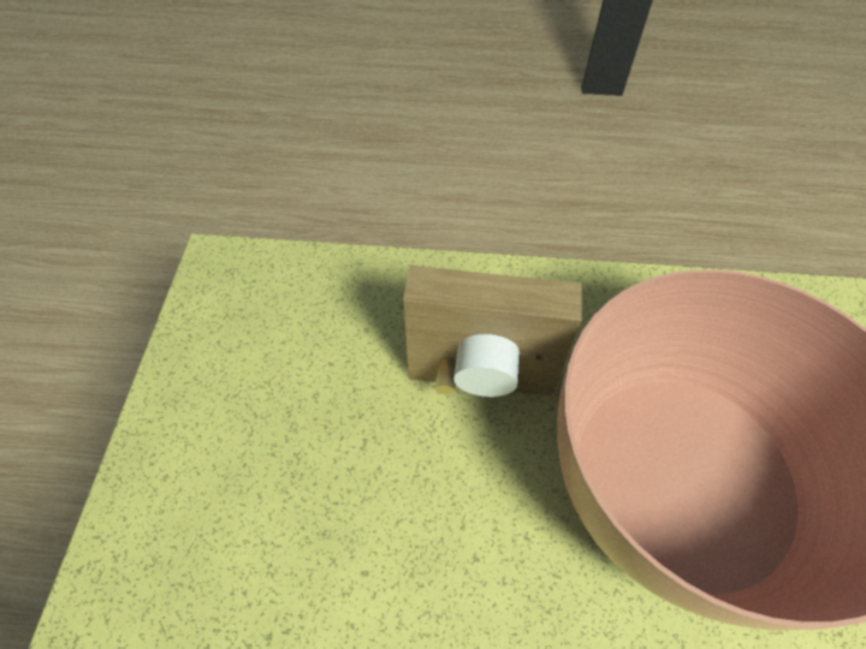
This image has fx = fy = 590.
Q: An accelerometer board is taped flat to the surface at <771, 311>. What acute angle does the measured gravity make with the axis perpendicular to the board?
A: about 85 degrees
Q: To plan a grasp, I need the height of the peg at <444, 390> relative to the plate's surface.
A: about 2.7 centimeters
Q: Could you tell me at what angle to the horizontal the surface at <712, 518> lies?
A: about 0 degrees
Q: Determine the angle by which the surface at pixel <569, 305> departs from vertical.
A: about 90 degrees
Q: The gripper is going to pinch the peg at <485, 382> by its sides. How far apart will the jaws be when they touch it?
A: about 5.0 centimeters
